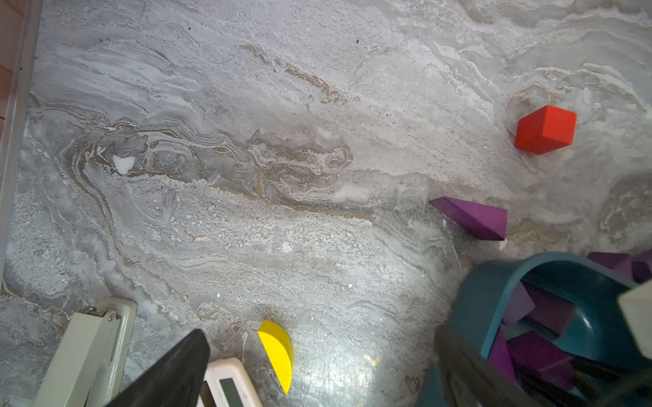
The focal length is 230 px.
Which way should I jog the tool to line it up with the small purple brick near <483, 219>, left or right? right
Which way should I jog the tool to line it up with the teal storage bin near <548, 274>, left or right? right
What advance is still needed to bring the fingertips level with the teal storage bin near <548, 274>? 92mm
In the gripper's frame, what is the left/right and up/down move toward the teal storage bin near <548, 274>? right: 201mm and down: 52mm
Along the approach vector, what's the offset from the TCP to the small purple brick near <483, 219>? 110mm
